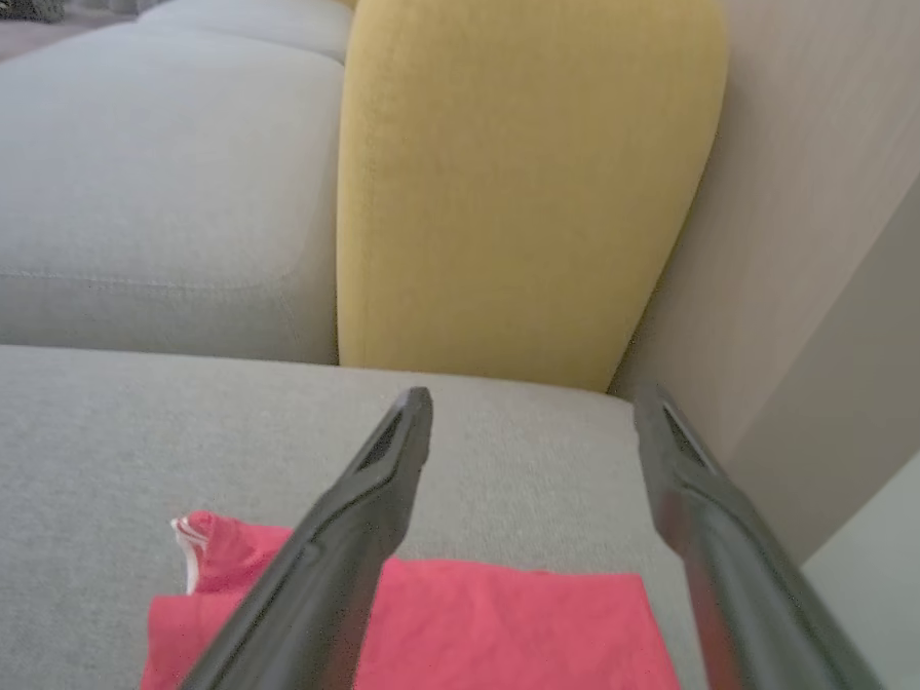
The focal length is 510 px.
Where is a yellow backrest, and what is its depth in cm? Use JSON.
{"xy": [536, 56], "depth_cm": 34.7}
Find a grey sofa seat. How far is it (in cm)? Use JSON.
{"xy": [47, 447], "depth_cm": 25.1}
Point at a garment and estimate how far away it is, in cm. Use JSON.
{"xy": [476, 624], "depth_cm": 20.3}
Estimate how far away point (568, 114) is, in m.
0.372
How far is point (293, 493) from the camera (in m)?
0.266
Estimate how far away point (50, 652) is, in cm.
18.3
